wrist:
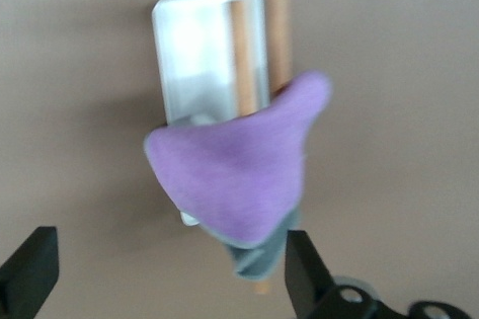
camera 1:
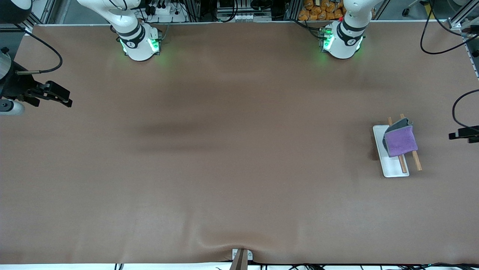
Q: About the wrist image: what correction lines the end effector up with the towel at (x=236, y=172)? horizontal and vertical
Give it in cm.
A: 3.8cm right / 0.0cm up
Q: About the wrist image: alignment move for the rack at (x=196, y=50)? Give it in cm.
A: 0.7cm right / 9.5cm up
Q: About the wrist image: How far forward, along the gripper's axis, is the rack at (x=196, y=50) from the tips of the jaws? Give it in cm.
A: 22.6cm
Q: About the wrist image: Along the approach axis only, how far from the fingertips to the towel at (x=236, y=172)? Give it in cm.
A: 12.8cm
